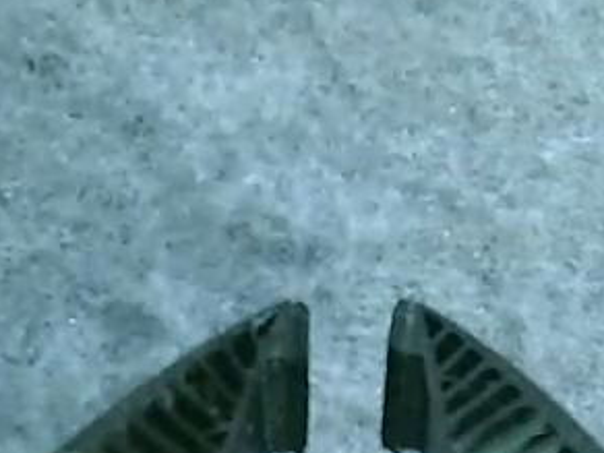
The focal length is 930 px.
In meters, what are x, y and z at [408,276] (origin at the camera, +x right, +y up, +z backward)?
(0.017, -0.008, -0.148)

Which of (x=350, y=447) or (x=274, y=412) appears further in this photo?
(x=350, y=447)

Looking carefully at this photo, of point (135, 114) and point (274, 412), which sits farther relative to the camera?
point (135, 114)

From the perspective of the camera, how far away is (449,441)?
95 millimetres

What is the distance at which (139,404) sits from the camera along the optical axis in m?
0.103

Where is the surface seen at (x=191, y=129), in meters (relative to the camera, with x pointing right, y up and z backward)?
(-0.017, 0.015, -0.147)

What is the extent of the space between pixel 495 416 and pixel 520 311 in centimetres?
5.4

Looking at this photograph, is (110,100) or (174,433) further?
(110,100)

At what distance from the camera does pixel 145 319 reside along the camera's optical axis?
5.60 inches

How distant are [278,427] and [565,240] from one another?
0.064 m

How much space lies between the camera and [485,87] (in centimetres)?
15.4

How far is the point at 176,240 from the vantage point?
14.5 cm

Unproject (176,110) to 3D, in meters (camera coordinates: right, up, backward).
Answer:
(-0.020, 0.018, -0.147)

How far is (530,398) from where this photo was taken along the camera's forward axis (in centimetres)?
10.1

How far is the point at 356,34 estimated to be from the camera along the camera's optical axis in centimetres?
15.3

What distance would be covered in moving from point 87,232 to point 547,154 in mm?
75

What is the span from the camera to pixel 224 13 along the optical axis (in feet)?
0.493

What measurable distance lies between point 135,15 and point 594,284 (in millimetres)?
86

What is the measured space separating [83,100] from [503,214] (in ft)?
0.227

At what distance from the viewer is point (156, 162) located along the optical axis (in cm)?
14.6
